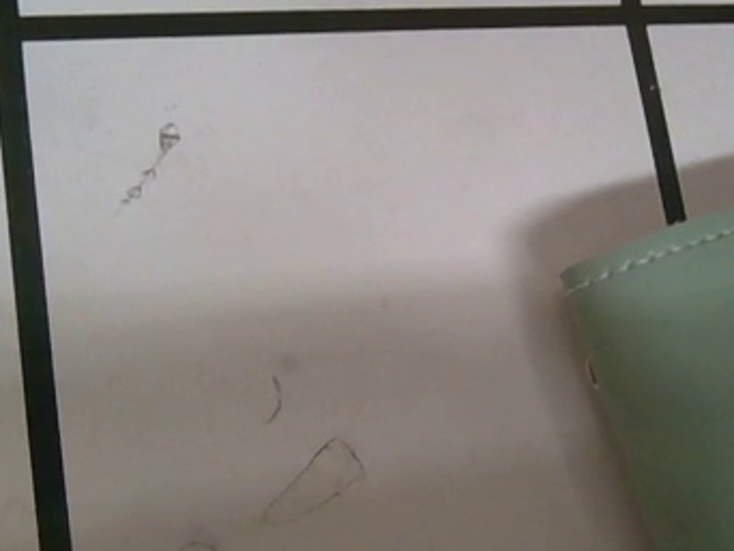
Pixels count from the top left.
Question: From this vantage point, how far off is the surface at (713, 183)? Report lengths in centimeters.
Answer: 14.2 cm

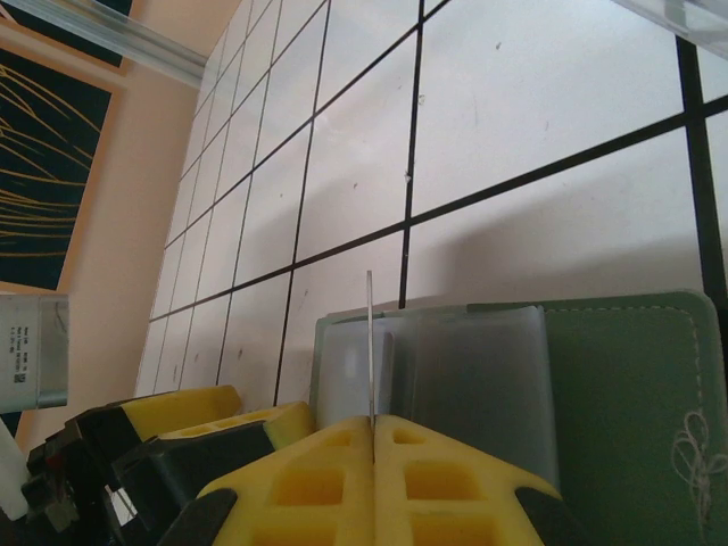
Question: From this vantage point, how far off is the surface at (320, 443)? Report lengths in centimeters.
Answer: 7.8 cm

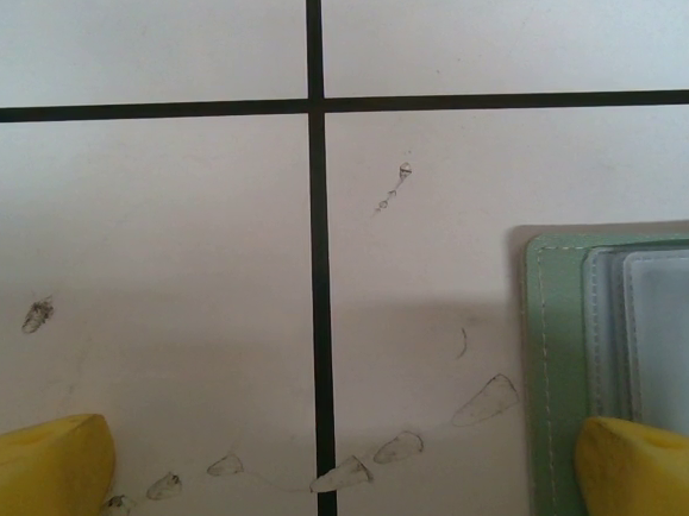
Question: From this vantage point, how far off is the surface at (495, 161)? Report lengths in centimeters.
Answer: 11.2 cm

